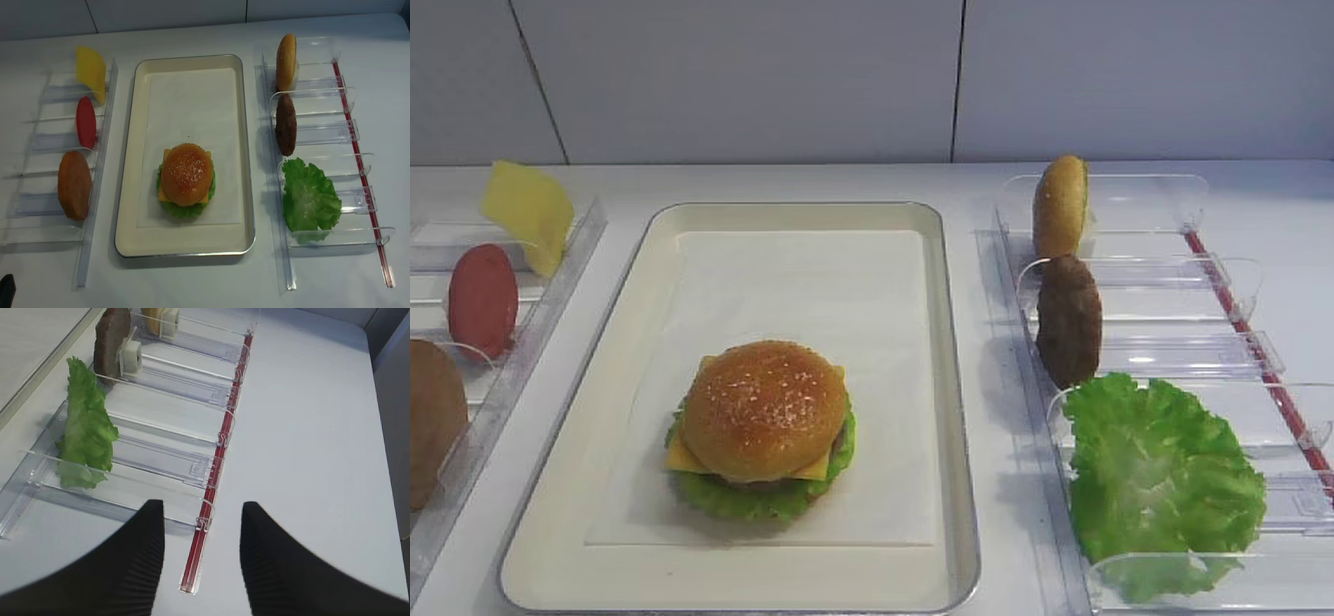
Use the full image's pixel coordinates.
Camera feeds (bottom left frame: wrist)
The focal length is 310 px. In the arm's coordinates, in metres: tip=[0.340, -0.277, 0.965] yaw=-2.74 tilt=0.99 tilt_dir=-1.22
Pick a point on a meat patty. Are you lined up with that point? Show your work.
Meat patty: at (109, 343)
Spot straight below the gripper: (187, 598)
Error right in the image ~ -0.092 m
Error up in the image ~ 0.230 m
Image right, in the arm's axes = (cos(yaw), sin(yaw)) = (cos(-2.74), sin(-2.74)) = (-0.920, -0.391)
Image up, in the arm's axes = (-sin(yaw), cos(yaw)) = (0.391, -0.920)
Move = error right * image right + error up * image up = -0.092 * (-0.920, -0.391) + 0.230 * (0.391, -0.920) = (0.175, -0.176) m
Goal = tip + move = (0.340, -0.277) + (0.175, -0.176) = (0.515, -0.453) m
Distance to move = sqrt(0.175**2 + (-0.176)**2) = 0.248 m
Lined up (within 0.02 m)? 0.248 >= 0.02, so no
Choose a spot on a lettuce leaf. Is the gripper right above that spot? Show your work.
Lettuce leaf: at (86, 431)
Spot straight below the gripper: (187, 598)
Error right in the image ~ -0.092 m
Error up in the image ~ 0.116 m
Image right, in the arm's axes = (cos(yaw), sin(yaw)) = (cos(-2.74), sin(-2.74)) = (-0.920, -0.391)
Image up, in the arm's axes = (-sin(yaw), cos(yaw)) = (0.391, -0.920)
Move = error right * image right + error up * image up = -0.092 * (-0.920, -0.391) + 0.116 * (0.391, -0.920) = (0.130, -0.071) m
Goal = tip + move = (0.340, -0.277) + (0.130, -0.071) = (0.470, -0.348) m
Distance to move = sqrt(0.130**2 + (-0.071)**2) = 0.148 m
Lined up (within 0.02 m)? 0.148 >= 0.02, so no
